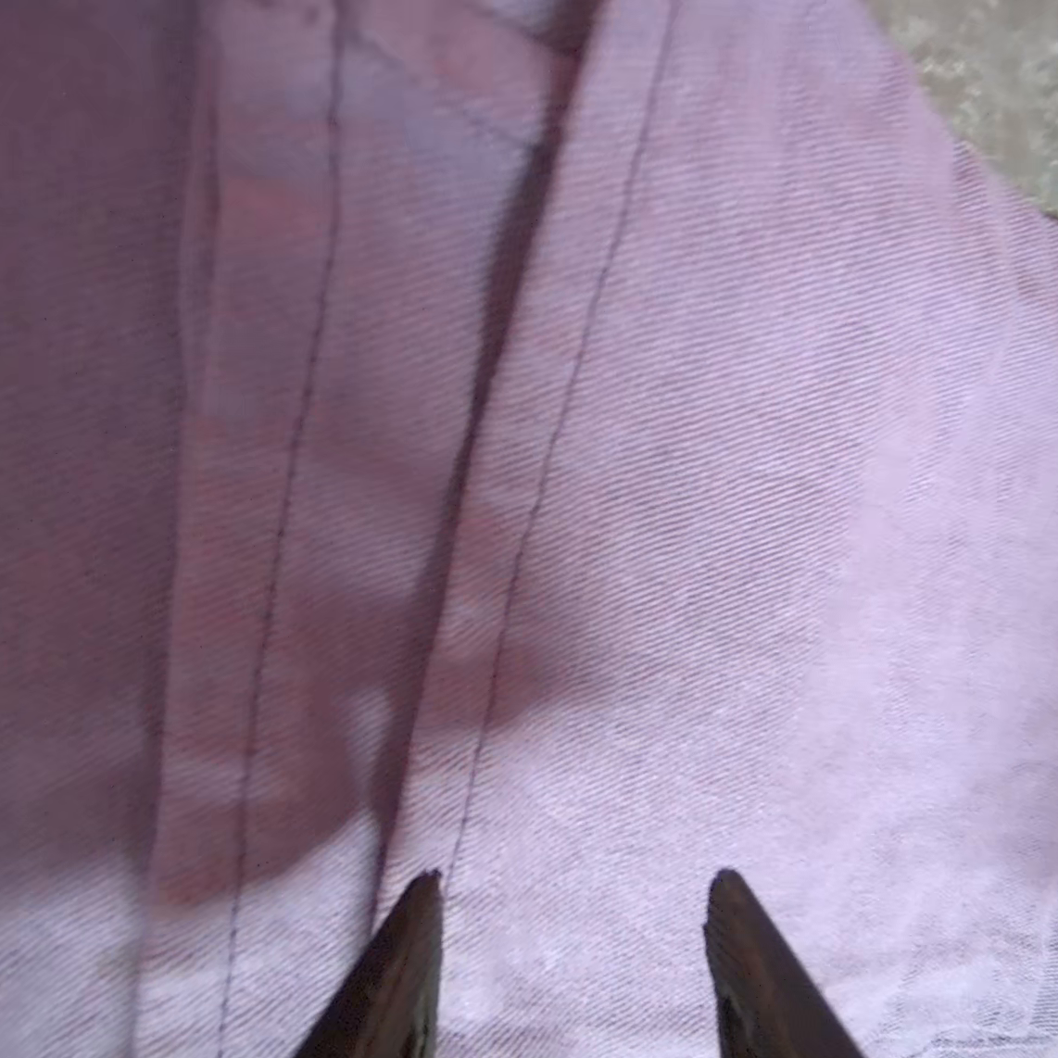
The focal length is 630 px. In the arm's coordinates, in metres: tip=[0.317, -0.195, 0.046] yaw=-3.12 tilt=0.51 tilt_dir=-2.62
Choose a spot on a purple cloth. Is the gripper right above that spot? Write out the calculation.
Purple cloth: at (708, 511)
Where the gripper would land: (497, 796)
Gap right in the image ≈ 0.040 m
Gap up in the image ≈ 0.051 m
Image right, in the arm's axes = (cos(yaw), sin(yaw)) = (cos(-3.12), sin(-3.12)) = (-1.000, -0.022)
Image up, in the arm's axes = (-sin(yaw), cos(yaw)) = (0.022, -1.000)
Move = gap right × image right + gap up × image up = 0.040 × (-1.000, -0.022) + 0.051 × (0.022, -1.000) = (-0.039, -0.052) m
Target = tip + move = (0.317, -0.195) + (-0.039, -0.052) = (0.278, -0.247) m
Length of the move = √((-0.039)² + (-0.052)²) = 0.065 m
Lined up (within 0.02 m)? 0.065 ≥ 0.02, so no
